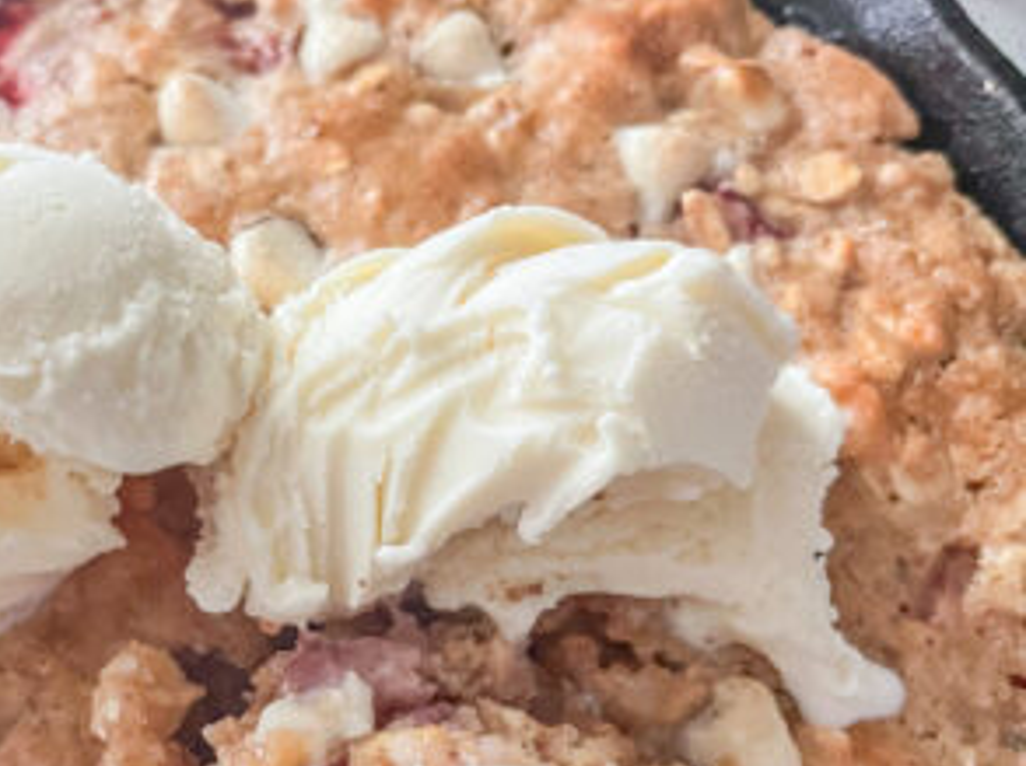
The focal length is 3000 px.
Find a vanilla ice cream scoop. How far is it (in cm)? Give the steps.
Position in the image: (541, 449)
Opposite edges: (260, 407), (828, 484)
Size in pixels = sqrt((828 - 260)^2 + (484 - 407)^2) = 573 px
Physical size ≈ 6.3 cm
Depth = focal length * physical size / size in pixels = 3000 * 6.3 / 573 = 33.0 cm
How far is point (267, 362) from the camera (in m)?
0.338
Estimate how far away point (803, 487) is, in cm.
34.1
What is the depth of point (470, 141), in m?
0.375
